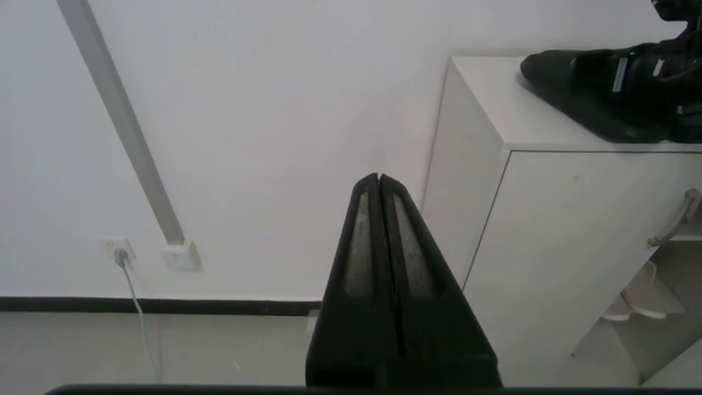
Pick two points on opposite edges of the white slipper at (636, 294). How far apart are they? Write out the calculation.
Actual size ≈ 7.4 cm
Edge pixels: (623, 297), (656, 290)
Size in the image = sqrt((656 - 623)^2 + (297 - 290)^2) = 34 px
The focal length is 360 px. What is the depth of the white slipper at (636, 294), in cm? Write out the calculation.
Distance from the camera = focal length * actual size / size in the image = 360 * 7.4 / 34 = 78.4 cm
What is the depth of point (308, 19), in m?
0.58
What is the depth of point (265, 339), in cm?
105.5
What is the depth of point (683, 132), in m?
0.38
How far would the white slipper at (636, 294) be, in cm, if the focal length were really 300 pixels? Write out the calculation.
Distance from the camera = focal length * actual size / size in the image = 300 * 7.4 / 34 = 65.3 cm
